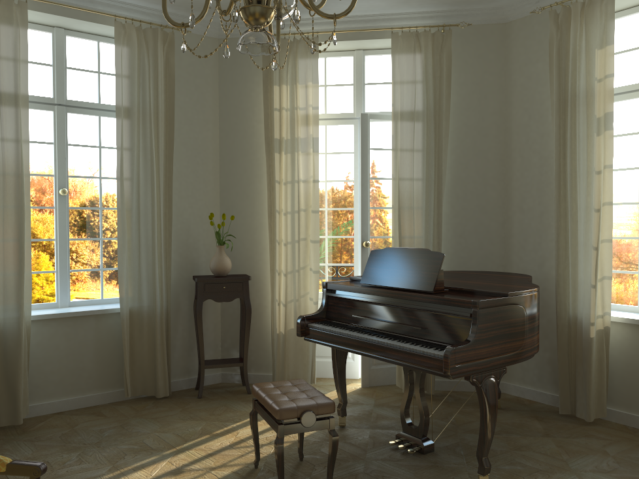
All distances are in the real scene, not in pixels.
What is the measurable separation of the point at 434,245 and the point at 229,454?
103 inches

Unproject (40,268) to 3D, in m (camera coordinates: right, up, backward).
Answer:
(-2.50, -0.26, -5.19)

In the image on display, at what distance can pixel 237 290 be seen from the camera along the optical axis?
17.9 ft

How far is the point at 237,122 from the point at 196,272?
1.56 meters

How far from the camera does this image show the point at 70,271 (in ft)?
17.5

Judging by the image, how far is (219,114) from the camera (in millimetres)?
5869

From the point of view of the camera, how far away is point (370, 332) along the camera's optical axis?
4.01 metres

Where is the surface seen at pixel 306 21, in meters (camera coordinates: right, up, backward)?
(-0.12, 2.12, -5.63)

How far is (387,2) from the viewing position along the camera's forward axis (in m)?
5.22

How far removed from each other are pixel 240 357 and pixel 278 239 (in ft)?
4.03

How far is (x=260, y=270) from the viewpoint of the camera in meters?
5.84

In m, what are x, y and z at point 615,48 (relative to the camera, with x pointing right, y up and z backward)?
(2.52, 1.63, -4.95)

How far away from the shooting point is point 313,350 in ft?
18.3

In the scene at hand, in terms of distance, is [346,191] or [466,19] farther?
[346,191]

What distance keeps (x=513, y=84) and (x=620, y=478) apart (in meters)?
3.43

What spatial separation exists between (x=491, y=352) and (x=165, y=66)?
386 centimetres

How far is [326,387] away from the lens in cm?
573

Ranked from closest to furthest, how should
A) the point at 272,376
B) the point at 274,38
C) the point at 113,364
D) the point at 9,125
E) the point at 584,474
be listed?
the point at 274,38
the point at 584,474
the point at 9,125
the point at 113,364
the point at 272,376

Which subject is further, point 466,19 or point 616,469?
point 466,19

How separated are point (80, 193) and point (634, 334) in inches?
193

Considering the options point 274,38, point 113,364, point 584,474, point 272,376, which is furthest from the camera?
point 272,376

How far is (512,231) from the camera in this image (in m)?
5.43

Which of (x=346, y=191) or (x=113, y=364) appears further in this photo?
(x=346, y=191)
